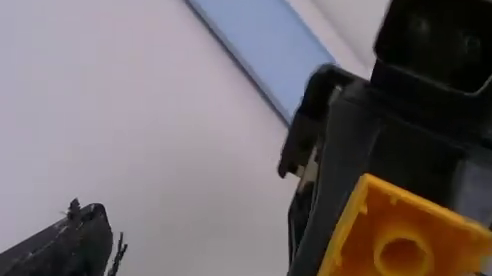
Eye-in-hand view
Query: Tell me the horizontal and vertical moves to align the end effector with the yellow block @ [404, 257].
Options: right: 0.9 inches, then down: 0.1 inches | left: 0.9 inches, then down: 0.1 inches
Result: right: 0.9 inches, then down: 0.1 inches
